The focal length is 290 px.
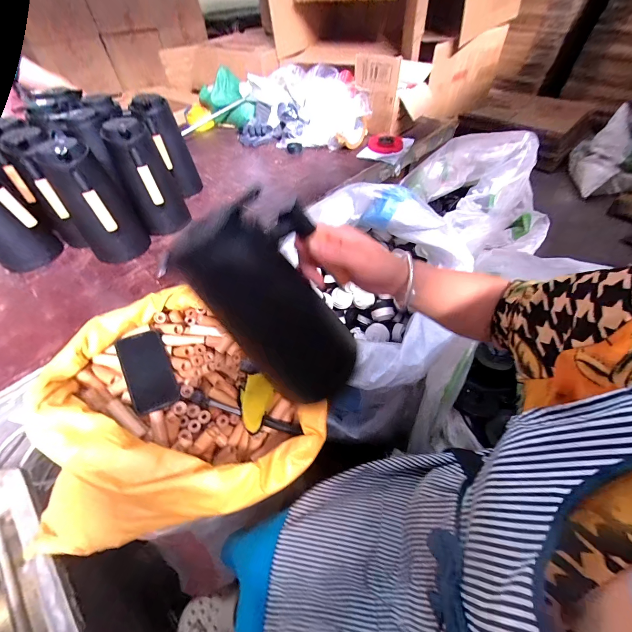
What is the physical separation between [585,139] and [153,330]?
8.175 ft

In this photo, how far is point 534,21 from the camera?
4.233 feet

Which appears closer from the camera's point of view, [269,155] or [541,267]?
[541,267]

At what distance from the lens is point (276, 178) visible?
0.995 metres

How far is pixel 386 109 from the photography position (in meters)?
1.096

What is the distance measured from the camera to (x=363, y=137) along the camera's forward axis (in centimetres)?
109.2

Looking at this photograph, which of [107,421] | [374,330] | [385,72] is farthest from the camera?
[385,72]

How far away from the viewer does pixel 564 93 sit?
5.003 feet

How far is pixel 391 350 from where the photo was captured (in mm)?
635

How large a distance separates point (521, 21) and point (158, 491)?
2.103 m

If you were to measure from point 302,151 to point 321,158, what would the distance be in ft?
0.252

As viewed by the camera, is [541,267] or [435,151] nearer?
[541,267]

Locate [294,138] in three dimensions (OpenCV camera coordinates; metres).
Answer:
(-0.081, -0.675, 1.107)

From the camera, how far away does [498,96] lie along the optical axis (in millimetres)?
1645

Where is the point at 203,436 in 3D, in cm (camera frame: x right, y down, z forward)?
(-20.8, 22.2, 53.5)

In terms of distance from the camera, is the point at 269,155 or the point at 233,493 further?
the point at 269,155

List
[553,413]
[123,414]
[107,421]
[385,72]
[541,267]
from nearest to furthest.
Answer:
[553,413] → [107,421] → [123,414] → [541,267] → [385,72]

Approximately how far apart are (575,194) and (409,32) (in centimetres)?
127.5

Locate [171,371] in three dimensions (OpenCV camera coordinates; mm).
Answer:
(-293, 111, 587)

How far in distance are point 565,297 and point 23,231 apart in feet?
3.352

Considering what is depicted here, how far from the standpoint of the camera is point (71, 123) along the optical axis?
680mm

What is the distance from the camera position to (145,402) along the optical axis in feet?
1.796

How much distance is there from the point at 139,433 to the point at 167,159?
2.258 feet
